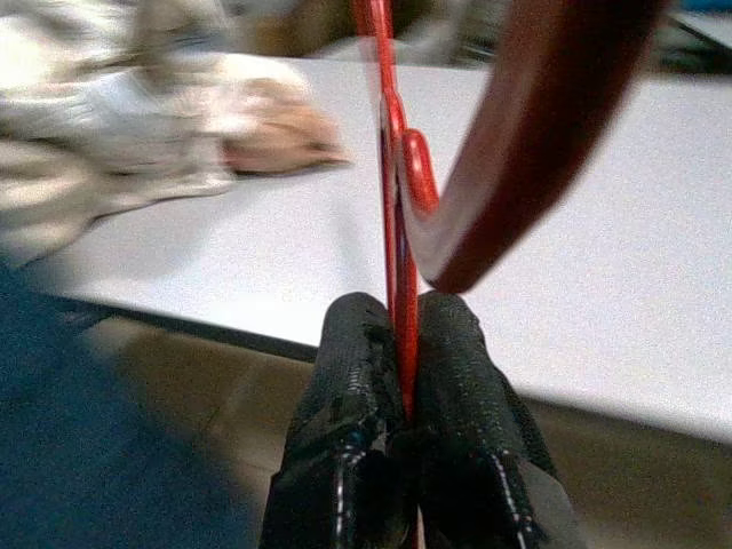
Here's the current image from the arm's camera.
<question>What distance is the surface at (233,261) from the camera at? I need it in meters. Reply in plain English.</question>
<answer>Relative to the camera, the surface at (233,261) sits at a depth of 0.318 m.</answer>
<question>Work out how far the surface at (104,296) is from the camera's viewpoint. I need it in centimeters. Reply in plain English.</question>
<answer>From where the picture was taken, the surface at (104,296) is about 28.9 cm away.</answer>
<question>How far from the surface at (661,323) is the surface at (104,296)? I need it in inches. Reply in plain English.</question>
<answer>The estimated distance from the surface at (661,323) to the surface at (104,296) is 13.3 in.</answer>
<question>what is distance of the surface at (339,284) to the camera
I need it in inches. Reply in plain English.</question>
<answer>The estimated depth of the surface at (339,284) from the camera is 11.7 in.</answer>
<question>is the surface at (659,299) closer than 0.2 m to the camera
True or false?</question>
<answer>false</answer>
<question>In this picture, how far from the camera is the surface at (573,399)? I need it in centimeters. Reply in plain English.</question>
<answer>Relative to the camera, the surface at (573,399) sits at a depth of 22.8 cm.</answer>
